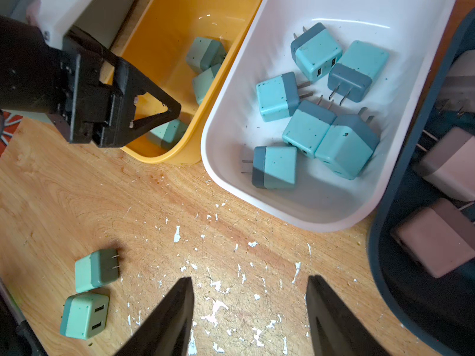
Is the separation between the white tray @ <329, 202> and the tool tip below 30 centimetres? Answer yes or no. Answer: yes
teleop check: sideways distance from claw to the dark blue tray @ <444, 309>? (in centimetres) Answer: right by 16.0 centimetres
I need to know whether the yellow tray @ <173, 22> is less than 20 centimetres from the hand's fingertips. Answer yes or no. Answer: no
How much more must the gripper move forward for its fingers to be level with the dark blue tray @ <444, 309>? (in centimetres) Answer: 3.9 centimetres
